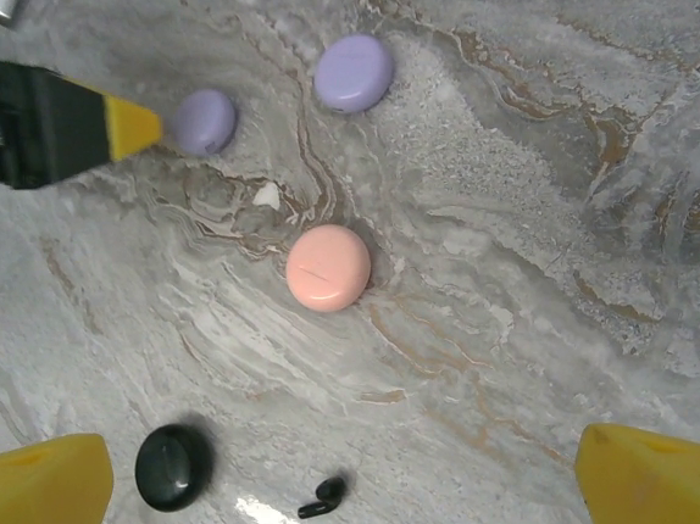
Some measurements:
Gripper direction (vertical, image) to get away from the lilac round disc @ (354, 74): down.
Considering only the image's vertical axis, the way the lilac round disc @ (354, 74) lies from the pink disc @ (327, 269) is up.
